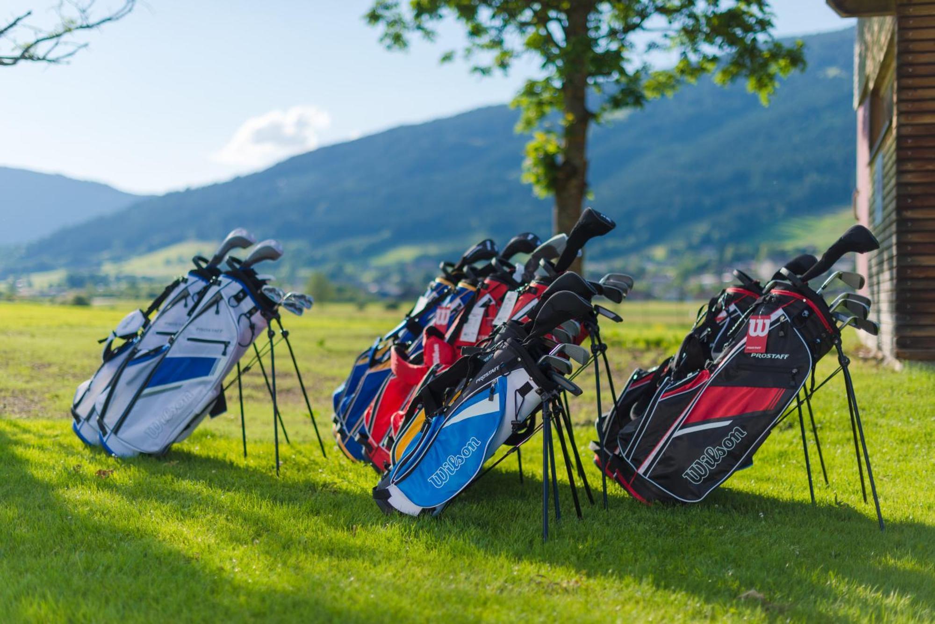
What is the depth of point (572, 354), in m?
4.22
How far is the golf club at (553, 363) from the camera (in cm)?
427.3
